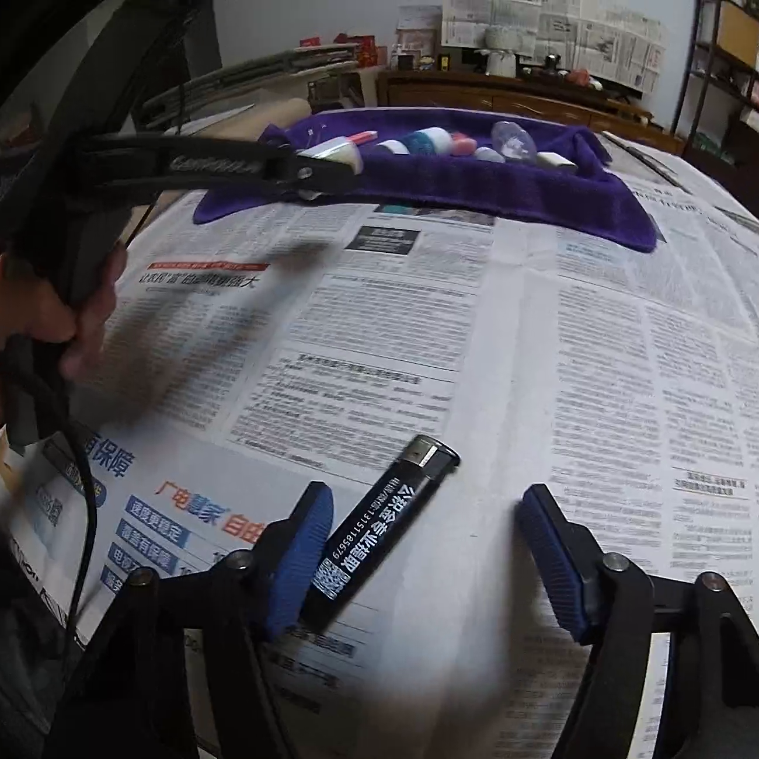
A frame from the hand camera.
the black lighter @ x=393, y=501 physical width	1.8 cm
